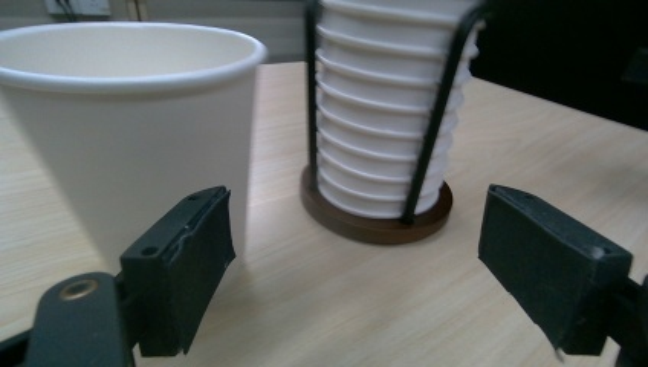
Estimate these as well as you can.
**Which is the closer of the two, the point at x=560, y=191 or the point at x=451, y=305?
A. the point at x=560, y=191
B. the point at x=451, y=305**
B.

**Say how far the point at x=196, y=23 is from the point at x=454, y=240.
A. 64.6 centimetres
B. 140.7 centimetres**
B.

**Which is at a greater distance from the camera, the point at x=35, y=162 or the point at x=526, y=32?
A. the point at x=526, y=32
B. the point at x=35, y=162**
A.

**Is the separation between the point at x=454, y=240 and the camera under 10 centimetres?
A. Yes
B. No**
B.

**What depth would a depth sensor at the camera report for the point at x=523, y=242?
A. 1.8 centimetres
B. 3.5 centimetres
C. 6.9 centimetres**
C.

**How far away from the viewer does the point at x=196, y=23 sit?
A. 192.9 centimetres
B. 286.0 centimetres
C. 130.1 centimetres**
C.

